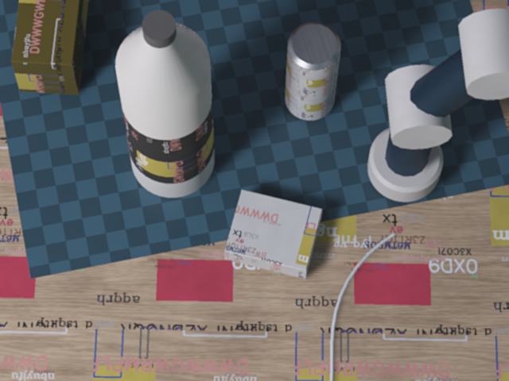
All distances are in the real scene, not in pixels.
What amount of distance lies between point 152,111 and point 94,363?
0.292m

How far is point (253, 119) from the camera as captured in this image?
177.6 cm

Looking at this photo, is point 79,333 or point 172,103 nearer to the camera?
point 172,103

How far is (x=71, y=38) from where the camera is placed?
67.96 inches

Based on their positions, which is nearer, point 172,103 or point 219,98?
point 172,103

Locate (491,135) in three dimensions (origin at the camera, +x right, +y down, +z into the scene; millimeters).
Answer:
(253, -59, 1771)

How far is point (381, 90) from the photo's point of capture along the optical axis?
5.869 ft

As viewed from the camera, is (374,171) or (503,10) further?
(374,171)

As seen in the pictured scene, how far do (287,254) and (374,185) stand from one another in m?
0.125

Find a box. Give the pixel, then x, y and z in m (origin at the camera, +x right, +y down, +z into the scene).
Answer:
(273, 234), at (0.019, 0.045, 1.700)

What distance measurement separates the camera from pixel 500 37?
148.2cm

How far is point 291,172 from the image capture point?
175.4 cm

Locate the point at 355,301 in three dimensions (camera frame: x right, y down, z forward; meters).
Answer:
(0.104, 0.114, 1.704)

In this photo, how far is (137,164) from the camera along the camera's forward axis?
5.565 ft

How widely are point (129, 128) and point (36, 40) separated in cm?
17.6

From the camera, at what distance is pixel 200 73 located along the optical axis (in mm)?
1526

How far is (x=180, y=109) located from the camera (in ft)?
5.053

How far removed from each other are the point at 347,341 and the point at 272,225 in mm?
141
